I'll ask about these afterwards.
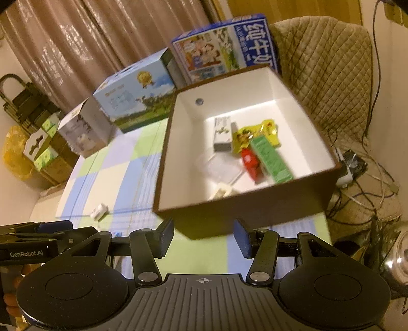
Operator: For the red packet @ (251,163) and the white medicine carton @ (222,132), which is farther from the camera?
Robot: the white medicine carton
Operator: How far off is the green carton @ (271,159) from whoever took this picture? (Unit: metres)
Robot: 0.296 meters
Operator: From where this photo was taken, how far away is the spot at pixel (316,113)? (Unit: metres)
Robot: 0.602 meters
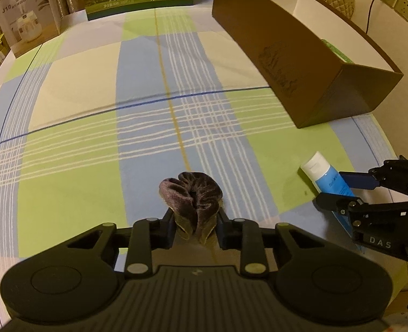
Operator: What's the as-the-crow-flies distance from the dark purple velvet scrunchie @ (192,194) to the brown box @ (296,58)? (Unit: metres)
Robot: 0.202 meters
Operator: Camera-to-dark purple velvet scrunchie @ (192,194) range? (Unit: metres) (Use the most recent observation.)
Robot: 0.145 meters
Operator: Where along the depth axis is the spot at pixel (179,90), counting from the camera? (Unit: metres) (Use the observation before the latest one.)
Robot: 0.449 meters
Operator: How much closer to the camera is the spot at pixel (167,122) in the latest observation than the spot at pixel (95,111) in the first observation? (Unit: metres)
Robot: 0.415 meters
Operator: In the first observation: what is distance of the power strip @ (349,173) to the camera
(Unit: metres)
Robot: 0.522 meters
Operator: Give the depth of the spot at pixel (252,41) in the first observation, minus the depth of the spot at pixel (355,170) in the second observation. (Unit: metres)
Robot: 0.184 meters
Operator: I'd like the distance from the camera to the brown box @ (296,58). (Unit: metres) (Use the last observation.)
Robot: 0.202 meters
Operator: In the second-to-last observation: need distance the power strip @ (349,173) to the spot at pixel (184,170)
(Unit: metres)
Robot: 0.563 meters
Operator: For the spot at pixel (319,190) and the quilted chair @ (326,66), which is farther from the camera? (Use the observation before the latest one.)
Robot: the quilted chair @ (326,66)
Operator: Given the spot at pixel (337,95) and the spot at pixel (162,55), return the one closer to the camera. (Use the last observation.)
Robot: the spot at pixel (337,95)
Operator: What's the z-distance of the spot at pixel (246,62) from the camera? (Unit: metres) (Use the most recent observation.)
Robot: 0.298 meters
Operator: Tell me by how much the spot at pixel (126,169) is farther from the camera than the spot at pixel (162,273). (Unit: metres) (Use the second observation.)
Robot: 0.141 meters
